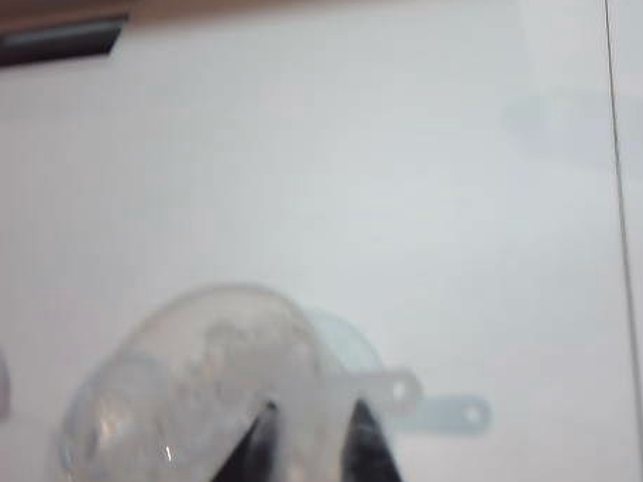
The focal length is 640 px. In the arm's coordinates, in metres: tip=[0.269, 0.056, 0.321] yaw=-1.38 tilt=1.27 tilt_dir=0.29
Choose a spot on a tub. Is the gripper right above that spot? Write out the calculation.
Tub: pixel (188, 389)
Where the gripper would land: below the image
Gap right in the image: about -0.196 m
Gap up in the image: about 0.116 m
Image right, in the arm's axes = (cos(yaw), sin(yaw)) = (cos(-1.38), sin(-1.38)) = (0.190, -0.982)
Image up, in the arm's axes = (-sin(yaw), cos(yaw)) = (0.982, 0.190)
Move = gap right * image right + gap up * image up = -0.196 * (0.190, -0.982) + 0.116 * (0.982, 0.190) = (0.077, 0.215) m
New position = tip + move = (0.269, 0.056) + (0.077, 0.215) = (0.346, 0.271) m
Length of the move = sqrt(0.077^2 + 0.215^2) = 0.228 m
Lined up (within 0.02 m)? 0.228 >= 0.02, so no
